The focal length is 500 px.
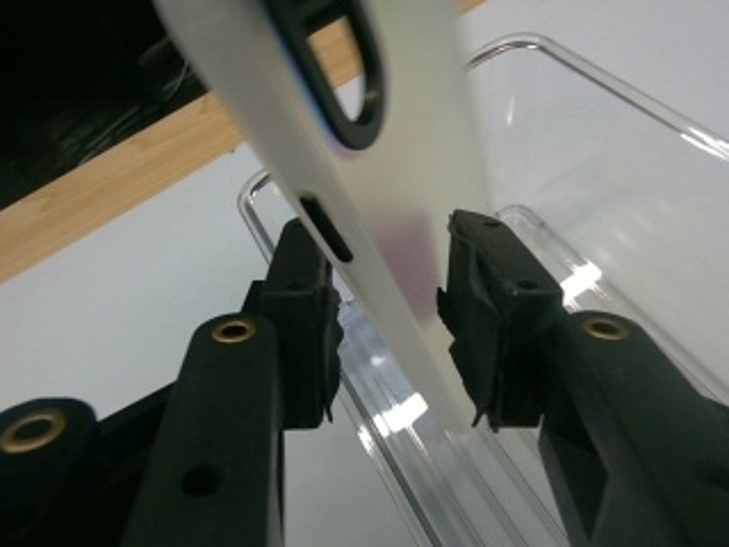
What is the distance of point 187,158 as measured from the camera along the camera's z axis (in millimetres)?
308

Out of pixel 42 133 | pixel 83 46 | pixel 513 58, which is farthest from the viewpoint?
pixel 42 133

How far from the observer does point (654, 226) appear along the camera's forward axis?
0.184m

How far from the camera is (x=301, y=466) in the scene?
0.164 m

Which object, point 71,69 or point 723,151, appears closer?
point 723,151

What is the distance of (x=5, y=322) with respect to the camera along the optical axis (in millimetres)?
234

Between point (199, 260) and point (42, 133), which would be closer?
point (199, 260)

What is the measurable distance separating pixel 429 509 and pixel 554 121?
17.4 cm

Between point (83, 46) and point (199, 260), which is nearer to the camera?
point (199, 260)

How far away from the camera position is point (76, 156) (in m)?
1.535

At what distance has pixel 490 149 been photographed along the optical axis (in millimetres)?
226

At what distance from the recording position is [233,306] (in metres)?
0.209

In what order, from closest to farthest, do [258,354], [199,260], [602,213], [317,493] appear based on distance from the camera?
[258,354] < [317,493] < [602,213] < [199,260]

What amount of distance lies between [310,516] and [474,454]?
0.055m

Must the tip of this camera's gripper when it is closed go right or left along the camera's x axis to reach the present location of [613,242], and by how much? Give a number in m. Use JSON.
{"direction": "right", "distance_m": 0.084}

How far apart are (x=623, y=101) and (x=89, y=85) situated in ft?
5.361

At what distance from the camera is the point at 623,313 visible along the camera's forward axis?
16.8 centimetres

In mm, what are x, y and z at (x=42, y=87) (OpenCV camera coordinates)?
(-948, -546, 1435)

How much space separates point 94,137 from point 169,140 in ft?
4.813

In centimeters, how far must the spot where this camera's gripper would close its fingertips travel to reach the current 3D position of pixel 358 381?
7.4

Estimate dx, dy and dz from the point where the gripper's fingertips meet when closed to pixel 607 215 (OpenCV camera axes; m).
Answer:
(0.085, -0.025, 0.080)

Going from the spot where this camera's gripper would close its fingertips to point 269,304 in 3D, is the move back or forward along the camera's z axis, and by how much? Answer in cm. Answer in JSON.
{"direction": "back", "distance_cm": 3.1}

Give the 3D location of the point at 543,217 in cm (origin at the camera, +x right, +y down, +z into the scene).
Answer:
(7.1, -2.2, 19.8)

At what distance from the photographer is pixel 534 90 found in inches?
9.49

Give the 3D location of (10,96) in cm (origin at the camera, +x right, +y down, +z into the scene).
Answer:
(-103.8, -51.8, 142.8)

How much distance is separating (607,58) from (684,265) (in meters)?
0.124

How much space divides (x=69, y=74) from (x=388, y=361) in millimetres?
1642
